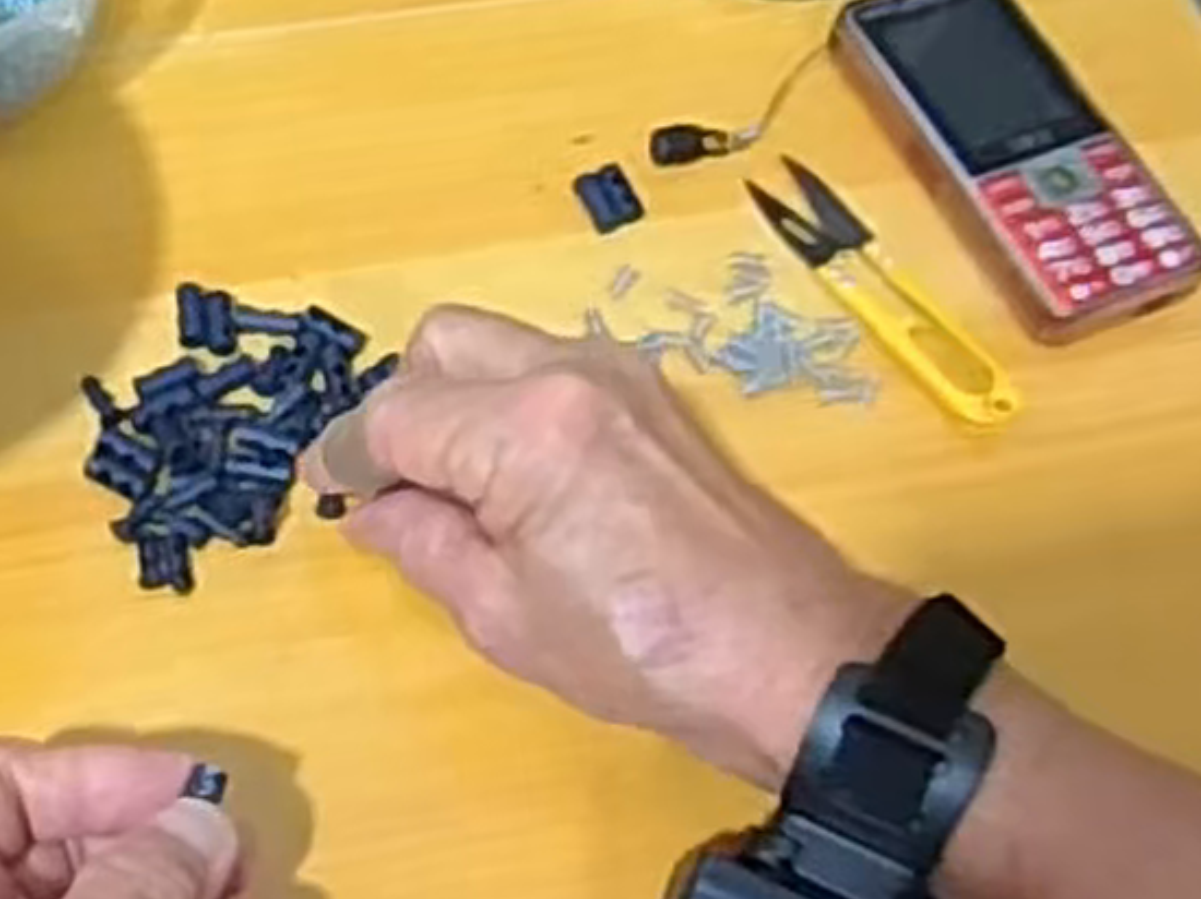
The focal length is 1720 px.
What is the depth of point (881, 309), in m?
0.493
